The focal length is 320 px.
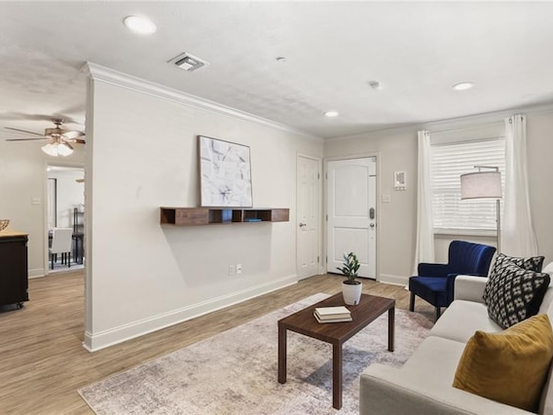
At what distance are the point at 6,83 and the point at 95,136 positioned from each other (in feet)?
4.14

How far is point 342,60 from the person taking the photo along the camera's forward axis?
2.65 metres

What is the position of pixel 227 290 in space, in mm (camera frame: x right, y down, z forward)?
(-614, 1043, 3987)

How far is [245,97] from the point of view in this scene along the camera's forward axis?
358cm

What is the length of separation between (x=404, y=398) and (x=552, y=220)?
3.92 m

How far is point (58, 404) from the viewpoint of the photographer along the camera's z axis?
201 cm

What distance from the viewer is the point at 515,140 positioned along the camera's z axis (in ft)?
12.7

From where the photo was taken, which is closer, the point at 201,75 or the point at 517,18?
the point at 517,18

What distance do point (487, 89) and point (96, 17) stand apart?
3.54 meters

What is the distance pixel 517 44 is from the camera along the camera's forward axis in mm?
2345

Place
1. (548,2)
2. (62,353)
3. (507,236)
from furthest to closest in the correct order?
(507,236), (62,353), (548,2)

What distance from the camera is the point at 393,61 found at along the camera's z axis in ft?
8.73

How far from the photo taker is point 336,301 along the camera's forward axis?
2.61 metres

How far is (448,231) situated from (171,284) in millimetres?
3742

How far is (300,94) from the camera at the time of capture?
3459mm

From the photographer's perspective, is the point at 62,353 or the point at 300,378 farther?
the point at 62,353

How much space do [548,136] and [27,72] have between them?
5578 millimetres

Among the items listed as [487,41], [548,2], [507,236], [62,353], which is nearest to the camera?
[548,2]

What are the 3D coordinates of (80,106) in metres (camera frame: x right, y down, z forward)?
(-2.37, -1.22, 3.88)

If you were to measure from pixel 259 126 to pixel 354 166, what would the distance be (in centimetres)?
189

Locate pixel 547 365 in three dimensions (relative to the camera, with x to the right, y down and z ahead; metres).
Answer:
(0.93, 0.54, 1.07)

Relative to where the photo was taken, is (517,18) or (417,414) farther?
(517,18)

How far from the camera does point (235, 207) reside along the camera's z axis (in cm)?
396
